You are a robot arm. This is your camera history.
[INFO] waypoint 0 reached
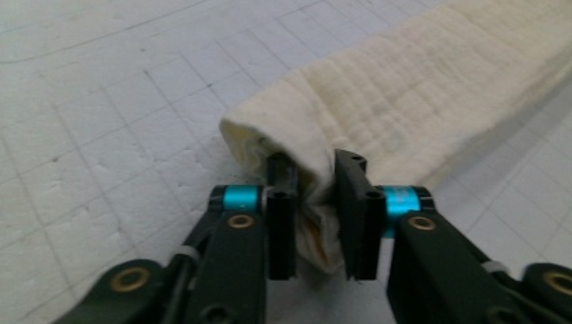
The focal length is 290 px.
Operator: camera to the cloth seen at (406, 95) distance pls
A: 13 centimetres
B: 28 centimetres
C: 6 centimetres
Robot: A
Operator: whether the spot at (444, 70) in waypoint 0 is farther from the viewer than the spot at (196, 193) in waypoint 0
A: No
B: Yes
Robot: B
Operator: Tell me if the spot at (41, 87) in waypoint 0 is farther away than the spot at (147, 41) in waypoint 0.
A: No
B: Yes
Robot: A
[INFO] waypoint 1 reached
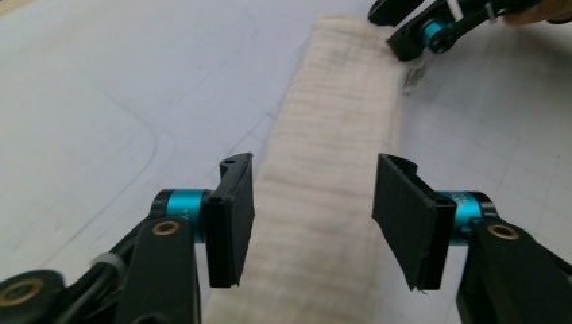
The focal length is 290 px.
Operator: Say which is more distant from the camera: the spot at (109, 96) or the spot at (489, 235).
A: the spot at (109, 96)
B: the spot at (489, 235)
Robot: A
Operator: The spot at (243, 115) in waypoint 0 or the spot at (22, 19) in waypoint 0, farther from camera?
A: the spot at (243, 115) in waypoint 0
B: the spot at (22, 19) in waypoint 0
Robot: B
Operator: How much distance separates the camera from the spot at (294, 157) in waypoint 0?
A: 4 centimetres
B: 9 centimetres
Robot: B
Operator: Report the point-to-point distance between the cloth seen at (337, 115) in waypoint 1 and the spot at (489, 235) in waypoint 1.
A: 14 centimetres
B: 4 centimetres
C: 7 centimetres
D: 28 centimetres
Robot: A
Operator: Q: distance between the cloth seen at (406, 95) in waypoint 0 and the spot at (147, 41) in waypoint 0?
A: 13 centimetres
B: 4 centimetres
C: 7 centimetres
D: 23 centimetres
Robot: A
